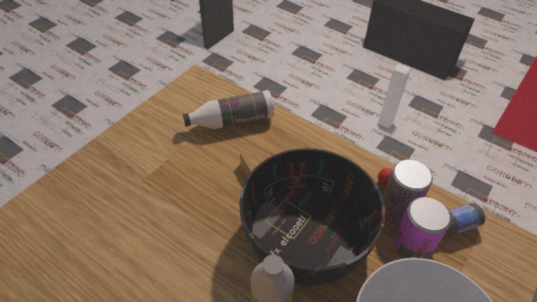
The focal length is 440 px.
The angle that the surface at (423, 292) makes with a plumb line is 39°.
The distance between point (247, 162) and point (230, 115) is 13.3 centimetres.
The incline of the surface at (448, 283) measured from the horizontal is 66°.
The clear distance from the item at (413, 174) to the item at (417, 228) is 1.3 centimetres.
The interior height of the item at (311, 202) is 9.9 centimetres.
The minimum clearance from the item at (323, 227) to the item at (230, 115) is 18.1 centimetres.
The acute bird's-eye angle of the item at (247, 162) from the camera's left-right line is 64°.
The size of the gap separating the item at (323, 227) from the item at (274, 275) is 0.6 centimetres.
